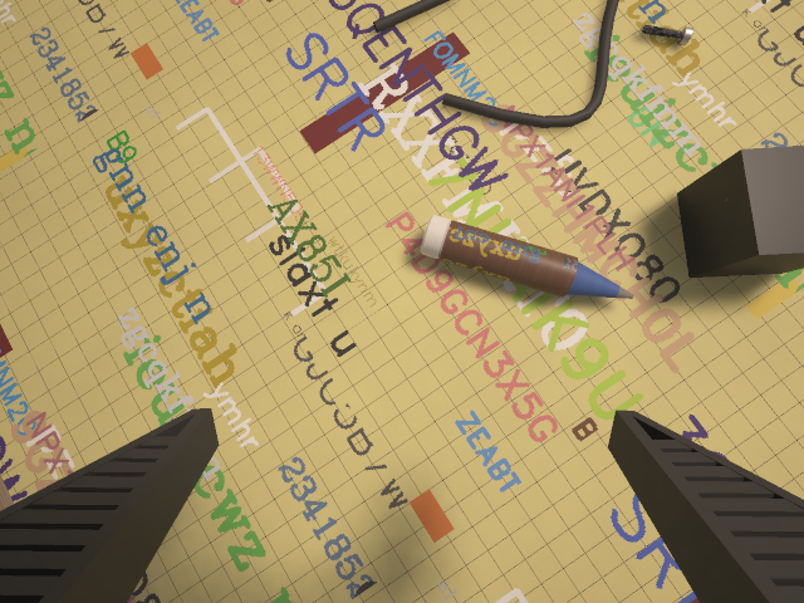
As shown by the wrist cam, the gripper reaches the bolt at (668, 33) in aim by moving up.
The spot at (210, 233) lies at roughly 210 millimetres from the camera.
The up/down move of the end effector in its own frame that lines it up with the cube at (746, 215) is 38 millimetres up.
